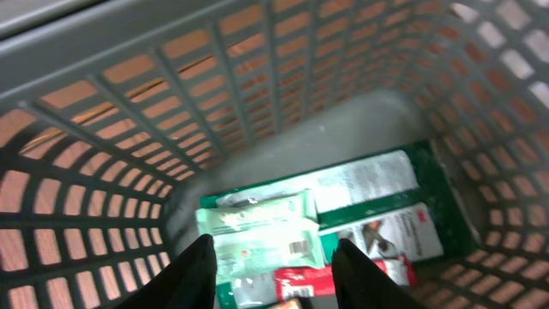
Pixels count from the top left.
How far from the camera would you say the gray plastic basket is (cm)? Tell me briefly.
Its depth is about 18.8cm.

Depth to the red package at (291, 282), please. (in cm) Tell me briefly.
It's roughly 30.2cm from the lens.

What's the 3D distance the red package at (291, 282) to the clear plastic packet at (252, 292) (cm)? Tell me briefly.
My estimate is 4.4cm.

